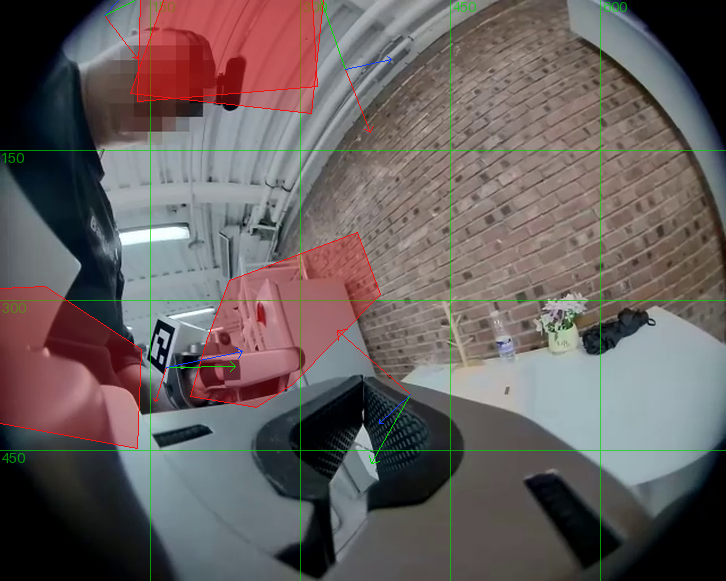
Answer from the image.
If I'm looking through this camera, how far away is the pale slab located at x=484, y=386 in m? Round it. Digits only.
0.50
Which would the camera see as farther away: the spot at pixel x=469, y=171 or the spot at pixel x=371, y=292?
spot at pixel x=371, y=292
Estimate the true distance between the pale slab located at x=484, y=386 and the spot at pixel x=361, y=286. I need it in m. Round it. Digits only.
0.96
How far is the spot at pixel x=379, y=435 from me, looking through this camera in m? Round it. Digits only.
0.08
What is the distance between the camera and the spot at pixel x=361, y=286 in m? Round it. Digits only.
1.25
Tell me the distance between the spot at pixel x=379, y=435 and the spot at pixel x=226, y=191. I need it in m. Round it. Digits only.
2.18
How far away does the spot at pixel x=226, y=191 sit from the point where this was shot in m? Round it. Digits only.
1.31
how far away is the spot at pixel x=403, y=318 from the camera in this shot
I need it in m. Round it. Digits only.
1.02
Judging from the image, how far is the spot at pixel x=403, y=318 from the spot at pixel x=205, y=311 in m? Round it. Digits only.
4.04
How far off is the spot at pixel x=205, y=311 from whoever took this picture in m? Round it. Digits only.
2.86
